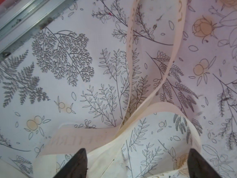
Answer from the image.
Q: aim check on the cream ribbon located at 178,2, tolerance 50 mm
A: nope
Q: How far is it, along the gripper's heading, from the fingertips to the cream ribbon located at 178,2 in mm? No need to be exact. Tell me briefly.
A: Still 85 mm.
